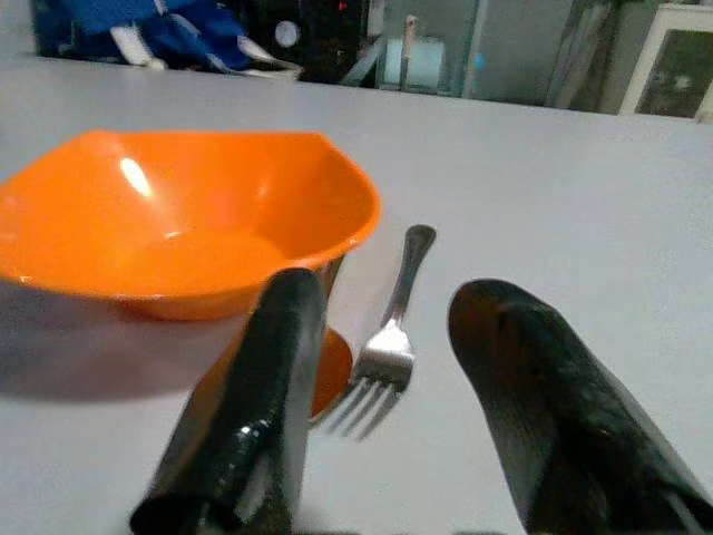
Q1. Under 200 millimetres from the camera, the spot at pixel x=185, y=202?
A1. no

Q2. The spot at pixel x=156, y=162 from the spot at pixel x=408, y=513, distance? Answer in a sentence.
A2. The real-world distance between the spot at pixel x=156, y=162 and the spot at pixel x=408, y=513 is approximately 237 millimetres.

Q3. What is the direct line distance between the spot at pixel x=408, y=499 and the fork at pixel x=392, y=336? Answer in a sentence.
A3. Measured in 3D, the distance from the spot at pixel x=408, y=499 to the fork at pixel x=392, y=336 is 76 millimetres.

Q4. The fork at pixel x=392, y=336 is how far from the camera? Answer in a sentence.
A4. The camera depth at the fork at pixel x=392, y=336 is 211 millimetres.

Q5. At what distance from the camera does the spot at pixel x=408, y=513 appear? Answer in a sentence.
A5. The z-distance from the camera to the spot at pixel x=408, y=513 is 146 millimetres.

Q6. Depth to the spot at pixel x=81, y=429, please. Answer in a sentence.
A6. The spot at pixel x=81, y=429 has a depth from the camera of 170 millimetres.

